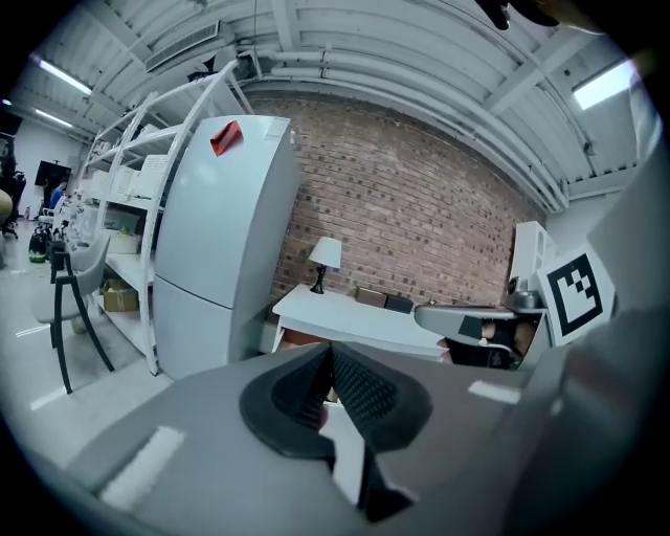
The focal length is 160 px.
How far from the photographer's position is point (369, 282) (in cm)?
120.3

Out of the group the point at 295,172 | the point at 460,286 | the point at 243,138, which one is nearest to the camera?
the point at 243,138

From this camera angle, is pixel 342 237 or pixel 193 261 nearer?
pixel 193 261

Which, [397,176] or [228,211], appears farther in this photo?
[397,176]

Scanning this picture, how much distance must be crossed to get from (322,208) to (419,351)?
109.9cm

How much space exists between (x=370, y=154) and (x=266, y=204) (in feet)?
3.385

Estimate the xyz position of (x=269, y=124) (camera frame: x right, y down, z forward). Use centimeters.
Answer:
(-27.4, -61.2, 51.6)

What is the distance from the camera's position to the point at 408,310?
1082mm

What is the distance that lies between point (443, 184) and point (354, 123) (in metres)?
0.981

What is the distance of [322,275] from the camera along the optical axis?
1047 millimetres

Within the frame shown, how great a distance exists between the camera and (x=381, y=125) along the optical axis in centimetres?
113.4

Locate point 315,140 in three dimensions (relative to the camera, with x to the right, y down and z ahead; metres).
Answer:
(-0.149, -1.058, 1.125)

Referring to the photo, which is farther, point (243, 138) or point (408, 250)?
point (408, 250)

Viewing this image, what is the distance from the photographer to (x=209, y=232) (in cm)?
53.8

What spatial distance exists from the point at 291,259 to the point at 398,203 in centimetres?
95.6

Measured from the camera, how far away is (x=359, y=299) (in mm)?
1076

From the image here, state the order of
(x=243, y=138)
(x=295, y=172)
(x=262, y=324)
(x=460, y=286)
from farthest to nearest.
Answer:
1. (x=460, y=286)
2. (x=262, y=324)
3. (x=295, y=172)
4. (x=243, y=138)

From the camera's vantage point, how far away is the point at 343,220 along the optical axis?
1.171 metres

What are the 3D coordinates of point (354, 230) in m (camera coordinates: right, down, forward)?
(0.159, -0.269, 1.178)

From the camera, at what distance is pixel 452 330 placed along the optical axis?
0.345 feet

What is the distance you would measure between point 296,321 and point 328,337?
15.1cm

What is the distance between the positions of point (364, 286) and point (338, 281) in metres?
0.208

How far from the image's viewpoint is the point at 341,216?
116.8cm
